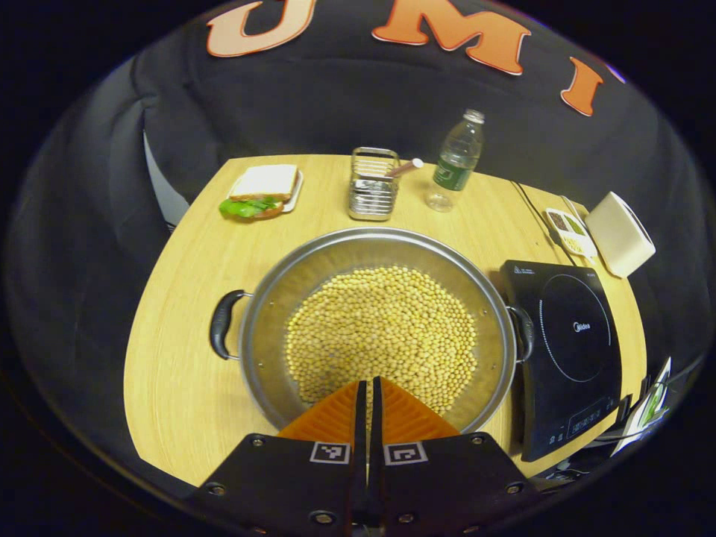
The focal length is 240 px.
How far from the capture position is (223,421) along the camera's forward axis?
6.67 inches

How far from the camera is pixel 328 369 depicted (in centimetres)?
21.8

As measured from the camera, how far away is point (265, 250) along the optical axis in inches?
12.08

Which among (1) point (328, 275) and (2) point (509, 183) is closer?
(1) point (328, 275)

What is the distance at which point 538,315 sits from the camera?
214 millimetres

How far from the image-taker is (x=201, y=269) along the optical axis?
0.908 feet

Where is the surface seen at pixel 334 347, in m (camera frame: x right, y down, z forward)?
(-0.025, 0.094, 0.235)

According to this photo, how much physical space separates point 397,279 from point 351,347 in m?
0.103

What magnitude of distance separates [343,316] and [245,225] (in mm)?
221

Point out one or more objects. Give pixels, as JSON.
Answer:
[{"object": "cooktop", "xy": [573, 343]}]

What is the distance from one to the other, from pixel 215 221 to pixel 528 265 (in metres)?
0.474

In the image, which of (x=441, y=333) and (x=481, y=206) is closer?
(x=441, y=333)

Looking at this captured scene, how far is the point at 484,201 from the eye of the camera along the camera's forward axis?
1.410ft

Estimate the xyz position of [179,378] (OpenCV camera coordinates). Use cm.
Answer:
(-20.5, 14.1, 18.7)

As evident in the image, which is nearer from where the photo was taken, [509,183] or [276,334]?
[276,334]

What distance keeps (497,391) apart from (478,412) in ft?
0.093

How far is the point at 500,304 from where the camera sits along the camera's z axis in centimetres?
20.5

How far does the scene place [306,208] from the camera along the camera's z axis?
0.366m
